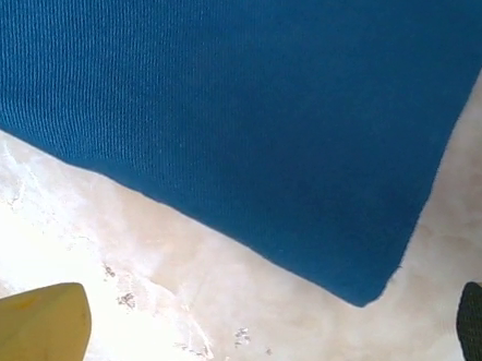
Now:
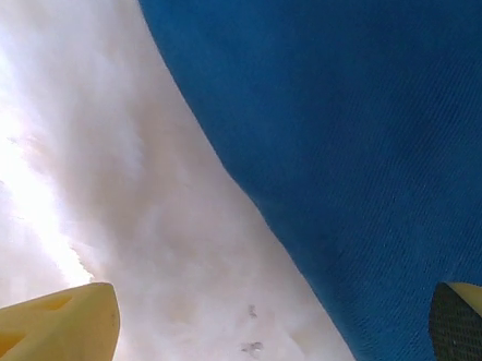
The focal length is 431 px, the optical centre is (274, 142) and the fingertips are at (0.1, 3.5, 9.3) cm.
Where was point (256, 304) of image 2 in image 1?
[111, 265]
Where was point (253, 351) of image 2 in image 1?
[128, 302]
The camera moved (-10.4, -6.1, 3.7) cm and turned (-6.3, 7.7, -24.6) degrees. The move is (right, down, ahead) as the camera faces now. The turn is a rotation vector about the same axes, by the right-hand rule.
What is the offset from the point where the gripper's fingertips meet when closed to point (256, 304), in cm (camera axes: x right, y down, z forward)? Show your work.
Same point in image 1: (111, 265)
Lens distortion: small
Without the rotation = (111, 265) rotated by (6.3, -7.7, 24.6) degrees = (17, 128)
Disparity in x = 17 - 256 = -239 px
Pixels from centre = 17 - 274 = -257 px
Depth = (focal length * move right - pixels from centre * move ahead) / disparity = (431 * (-10.4) - (-257) * 3.7) / (-239) = (-4482.4 - (-950.9)) / (-239) = -3531.5 / (-239) = 14.8 cm
Right of the camera = (x - centre x) * depth / focal length = (256 - 274) * 14.8 / 431 = -0.6 cm
Down from the camera = (y - centre y) * depth / focal length = (304 - 142) * 14.8 / 431 = 5.6 cm
Offset = (right, down, depth) - fingertips = (-0.6, 5.6, 14.8) - (0.1, 3.5, 9.3) = (-0.7, 2.1, 5.5) cm
If I closed now, would that point be between the fingertips? no
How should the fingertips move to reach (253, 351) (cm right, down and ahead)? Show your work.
Same point in image 1: (128, 302)
Lens distortion: small
Without the rotation = (128, 302) rotated by (6.3, -7.7, 24.6) degrees = (20, 170)
Disparity in x = 20 - 253 = -233 px
Pixels from centre = 20 - 274 = -254 px
Depth = (focal length * move right - pixels from centre * move ahead) / disparity = (431 * (-10.4) - (-254) * 3.7) / (-233) = (-4482.4 - (-939.8)) / (-233) = -3542.6 / (-233) = 15.2 cm
Right of the camera = (x - centre x) * depth / focal length = (253 - 274) * 15.2 / 431 = -0.7 cm
Down from the camera = (y - centre y) * depth / focal length = (351 - 142) * 15.2 / 431 = 7.4 cm
Offset = (right, down, depth) - fingertips = (-0.7, 7.4, 15.2) - (0.1, 3.5, 9.3) = (-0.8, 3.9, 5.9) cm
If I closed now, would that point be between the fingertips? no
